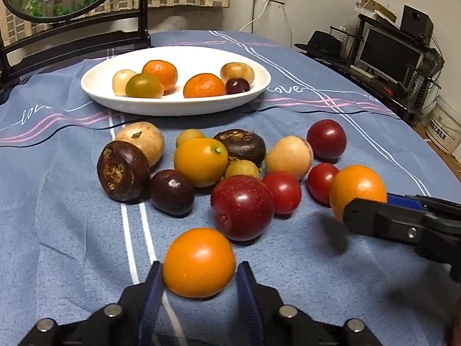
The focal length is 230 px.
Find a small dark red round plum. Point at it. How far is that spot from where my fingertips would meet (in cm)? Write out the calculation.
Where the fingertips would meet: at (199, 268), depth ≈ 13.1 cm
Small dark red round plum: at (240, 200), depth ≈ 12.6 cm
Forward = object depth - fingertip depth = 12.6 - 13.1 = -0.5 cm
Right of the fingertips ≈ 2.3 cm
Down from the fingertips ≈ -3.8 cm
Total distance = √(forward² + right² + down²) = √((-0.5)² + 2.3² + (-3.8)²) = 4.5 cm
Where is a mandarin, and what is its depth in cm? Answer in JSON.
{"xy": [198, 265], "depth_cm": 10.4}
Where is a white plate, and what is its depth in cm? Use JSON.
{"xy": [192, 60], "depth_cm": 34.4}
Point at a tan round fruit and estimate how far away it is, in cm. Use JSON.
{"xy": [291, 156], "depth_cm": 15.8}
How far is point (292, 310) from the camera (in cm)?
7.5
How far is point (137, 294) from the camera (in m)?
0.09
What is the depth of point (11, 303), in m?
0.10
